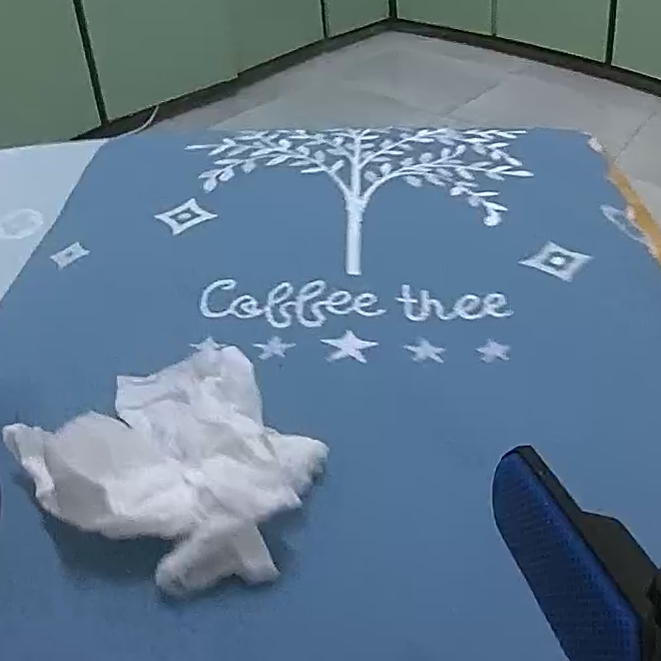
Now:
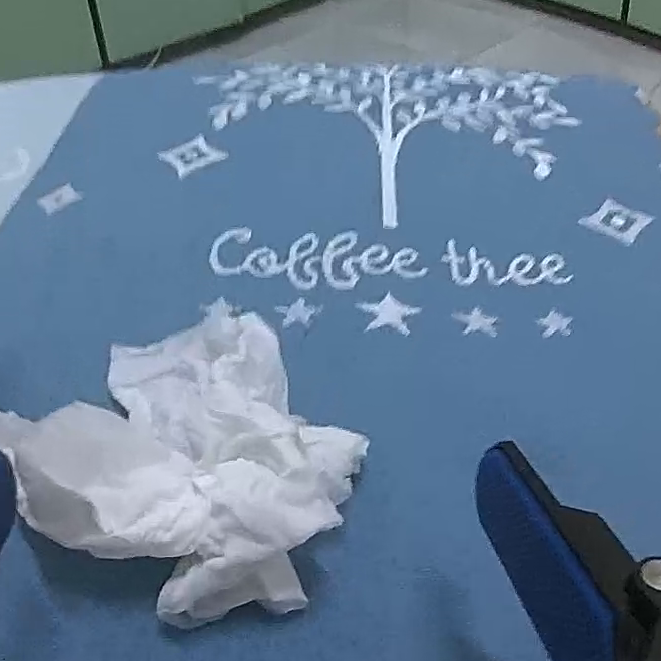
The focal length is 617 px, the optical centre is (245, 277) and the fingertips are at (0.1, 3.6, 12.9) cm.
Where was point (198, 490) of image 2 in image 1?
[188, 482]
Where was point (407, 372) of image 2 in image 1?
[364, 393]
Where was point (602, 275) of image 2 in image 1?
[542, 309]
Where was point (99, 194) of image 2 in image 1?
[104, 250]
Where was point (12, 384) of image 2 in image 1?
[32, 403]
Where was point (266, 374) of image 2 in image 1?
[242, 391]
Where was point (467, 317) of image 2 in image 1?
[417, 348]
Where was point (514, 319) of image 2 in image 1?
[458, 349]
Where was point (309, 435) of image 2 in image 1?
[278, 440]
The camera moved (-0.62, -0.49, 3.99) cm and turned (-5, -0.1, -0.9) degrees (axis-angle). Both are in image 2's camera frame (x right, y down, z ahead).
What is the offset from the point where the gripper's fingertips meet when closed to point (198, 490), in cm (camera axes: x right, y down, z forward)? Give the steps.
Match in image 1: (188, 482)
Lens distortion: small
Corrected for the turn = (188, 482) rotated by (5, 0.1, 0.9) degrees = (188, 423)
Disparity in y = 423 - 490 = -67 px
Pixels from centre = 423 - 277 = 146 px
Depth = (focal length * move down - pixels from centre * move ahead) / disparity = (617 * (-0.49) - 146 * 3.99) / (-67) = (-302.33 - 582.54) / (-67) = -884.87 / (-67) = 13.2 cm
Right of the camera ~ -1.0 cm
Down from the camera ~ 4.8 cm
Offset = (right, down, depth) - fingertips = (-1.0, 4.8, 13.2) - (0.1, 3.6, 12.9) = (-1.1, 1.2, 0.3) cm
Between the fingers? maybe
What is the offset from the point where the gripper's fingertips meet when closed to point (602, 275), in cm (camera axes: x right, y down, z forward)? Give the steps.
Match in image 1: (542, 309)
Lens distortion: too large to triangulate
Depth by eye ~ 19.7 cm
Right of the camera ~ 13.0 cm
Down from the camera ~ -0.1 cm
Offset = (right, down, depth) - fingertips = (13.0, -0.1, 19.7) - (0.1, 3.6, 12.9) = (12.9, -3.7, 6.8) cm
Between the fingers? no
